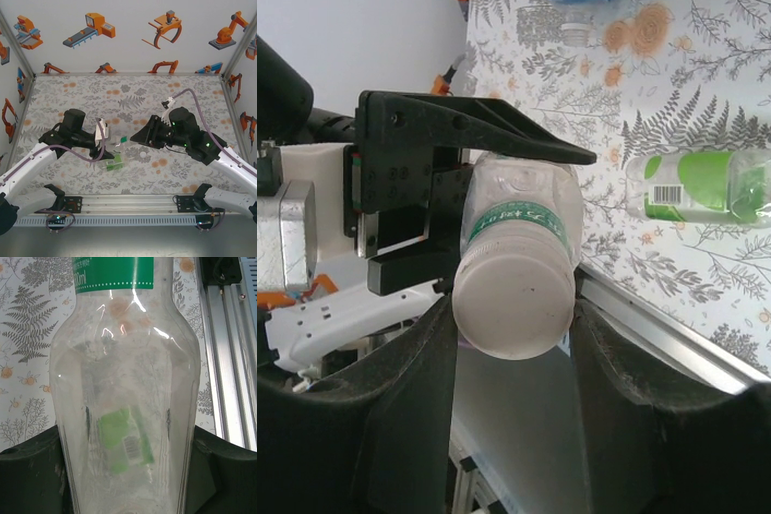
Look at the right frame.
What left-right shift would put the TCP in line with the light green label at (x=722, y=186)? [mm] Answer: About 145 millimetres right.
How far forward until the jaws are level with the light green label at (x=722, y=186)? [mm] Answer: About 151 millimetres.
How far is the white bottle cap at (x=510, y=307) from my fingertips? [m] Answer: About 0.014 metres.
